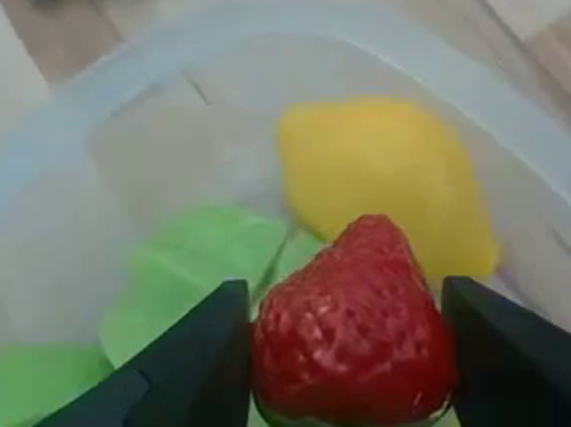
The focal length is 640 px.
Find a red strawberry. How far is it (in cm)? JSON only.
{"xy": [355, 368], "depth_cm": 8.7}
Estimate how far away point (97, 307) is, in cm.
18.3
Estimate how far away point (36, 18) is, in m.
0.214
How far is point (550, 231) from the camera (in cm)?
16.5
